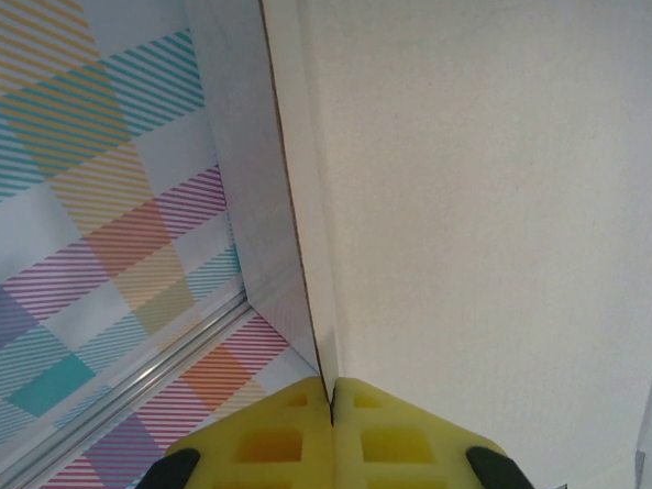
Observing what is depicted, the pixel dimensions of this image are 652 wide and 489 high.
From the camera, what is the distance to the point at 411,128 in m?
0.095

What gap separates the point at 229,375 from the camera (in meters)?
0.745

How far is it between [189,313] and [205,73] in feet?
1.414

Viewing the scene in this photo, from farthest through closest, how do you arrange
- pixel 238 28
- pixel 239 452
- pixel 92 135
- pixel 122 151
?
pixel 122 151 > pixel 92 135 > pixel 238 28 > pixel 239 452

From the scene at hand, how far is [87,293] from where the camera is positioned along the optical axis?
20.59 inches

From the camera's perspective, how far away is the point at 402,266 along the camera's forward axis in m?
0.106

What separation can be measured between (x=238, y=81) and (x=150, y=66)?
0.092 metres

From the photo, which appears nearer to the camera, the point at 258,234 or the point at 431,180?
the point at 431,180

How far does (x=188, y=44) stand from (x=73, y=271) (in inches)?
11.07

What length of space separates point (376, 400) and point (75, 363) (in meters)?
0.630

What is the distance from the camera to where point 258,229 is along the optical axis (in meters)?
0.535

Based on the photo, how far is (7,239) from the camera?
403mm

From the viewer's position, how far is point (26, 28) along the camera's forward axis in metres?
0.310

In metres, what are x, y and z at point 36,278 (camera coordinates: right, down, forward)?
(-0.308, 0.036, 0.455)

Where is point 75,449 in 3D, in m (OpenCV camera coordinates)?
(-0.384, 0.315, 0.659)

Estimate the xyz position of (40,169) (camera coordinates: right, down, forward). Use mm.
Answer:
(-257, -67, 383)

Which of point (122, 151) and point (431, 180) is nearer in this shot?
point (431, 180)

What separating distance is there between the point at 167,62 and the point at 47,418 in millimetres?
532

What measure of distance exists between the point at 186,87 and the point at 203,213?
0.624ft

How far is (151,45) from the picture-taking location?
0.382 meters

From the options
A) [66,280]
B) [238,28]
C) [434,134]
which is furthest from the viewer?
[66,280]

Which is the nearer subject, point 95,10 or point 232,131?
point 95,10

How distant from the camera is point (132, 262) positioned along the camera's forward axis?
543 millimetres
